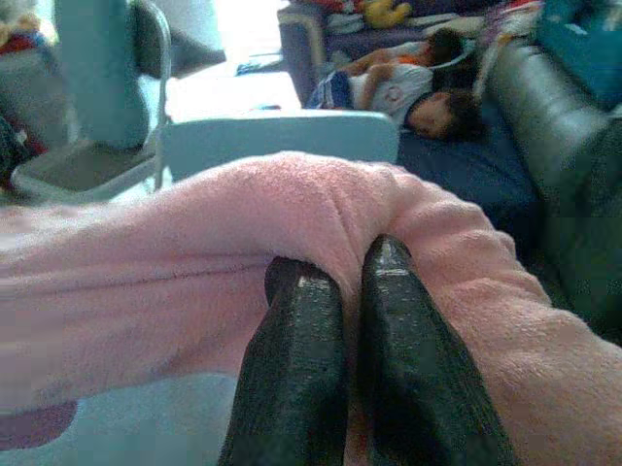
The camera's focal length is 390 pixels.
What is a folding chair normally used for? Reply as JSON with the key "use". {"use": "sitting on"}
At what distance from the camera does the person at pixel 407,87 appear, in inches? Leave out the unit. 47.7
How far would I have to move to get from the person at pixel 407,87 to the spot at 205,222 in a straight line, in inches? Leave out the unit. 48.9
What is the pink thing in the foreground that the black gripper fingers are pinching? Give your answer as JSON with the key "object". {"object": "cloth"}
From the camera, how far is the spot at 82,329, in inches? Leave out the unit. 4.1
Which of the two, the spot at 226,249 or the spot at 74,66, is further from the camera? spot at 74,66
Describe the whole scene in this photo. Two black gripper fingers are pinching a soft pink cloth in the foreground of a cluttered room. Behind it are pale chairs and a white surface lit by bright light. Further back, two dark-haired people are lying down beside a dark sofa.
